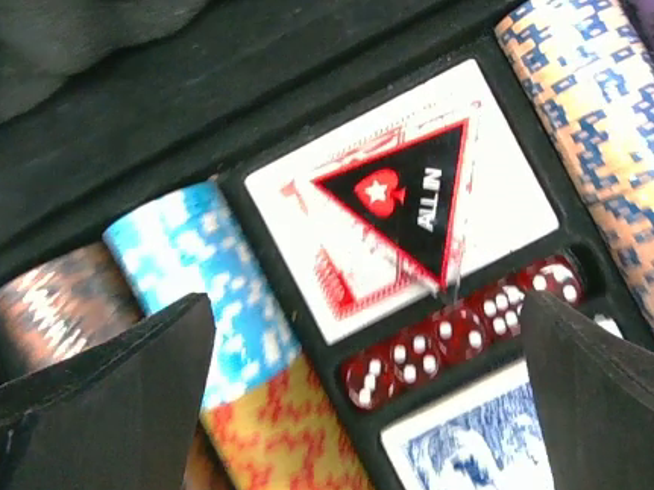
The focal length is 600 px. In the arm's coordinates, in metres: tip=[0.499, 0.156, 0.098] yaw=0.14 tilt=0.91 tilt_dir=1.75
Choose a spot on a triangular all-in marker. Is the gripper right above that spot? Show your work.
Triangular all-in marker: at (402, 193)
Spot straight below the gripper: (382, 291)
Error right in the image ≈ 0.008 m
Error up in the image ≈ 0.033 m
Image right, in the arm's axes = (cos(yaw), sin(yaw)) = (cos(0.14), sin(0.14)) = (0.990, 0.140)
Image up, in the arm's axes = (-sin(yaw), cos(yaw)) = (-0.140, 0.990)
Move = error right * image right + error up * image up = 0.008 * (0.990, 0.140) + 0.033 * (-0.140, 0.990) = (0.003, 0.034) m
New position = tip + move = (0.499, 0.156) + (0.003, 0.034) = (0.502, 0.190) m
Length of the move = sqrt(0.003^2 + 0.034^2) = 0.034 m
Lined up (within 0.02 m)? 0.034 >= 0.02, so no
